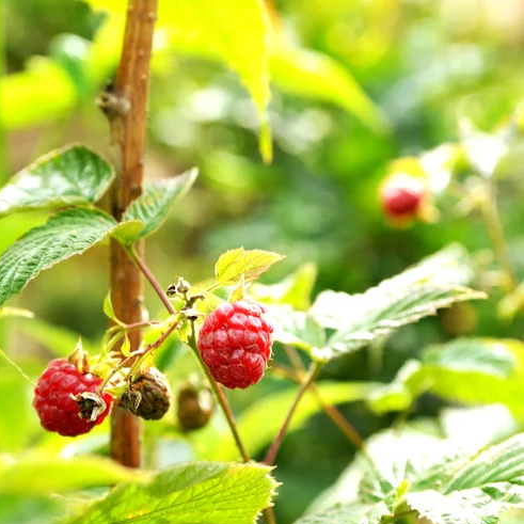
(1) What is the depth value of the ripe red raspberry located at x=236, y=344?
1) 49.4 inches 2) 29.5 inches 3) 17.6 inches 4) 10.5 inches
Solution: 4)
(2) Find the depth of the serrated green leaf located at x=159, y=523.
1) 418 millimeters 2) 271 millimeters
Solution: 2)
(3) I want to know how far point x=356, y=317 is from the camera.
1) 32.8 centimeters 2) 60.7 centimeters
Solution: 1)
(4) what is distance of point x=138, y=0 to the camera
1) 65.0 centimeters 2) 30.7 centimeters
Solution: 2)
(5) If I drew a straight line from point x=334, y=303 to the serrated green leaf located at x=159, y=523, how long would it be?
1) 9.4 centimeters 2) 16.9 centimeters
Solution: 1)
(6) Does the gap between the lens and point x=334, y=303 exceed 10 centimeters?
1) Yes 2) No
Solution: 1)
